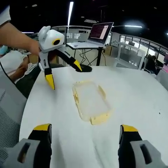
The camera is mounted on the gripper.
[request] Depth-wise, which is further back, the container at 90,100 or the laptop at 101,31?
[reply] The laptop
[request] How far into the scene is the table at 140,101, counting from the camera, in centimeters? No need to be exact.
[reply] 27 centimeters
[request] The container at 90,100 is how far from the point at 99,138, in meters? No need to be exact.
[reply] 0.15 meters
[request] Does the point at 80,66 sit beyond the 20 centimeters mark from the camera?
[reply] Yes
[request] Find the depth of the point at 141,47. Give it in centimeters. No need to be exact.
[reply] 350 centimeters
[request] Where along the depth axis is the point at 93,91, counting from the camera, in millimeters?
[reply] 308 millimeters
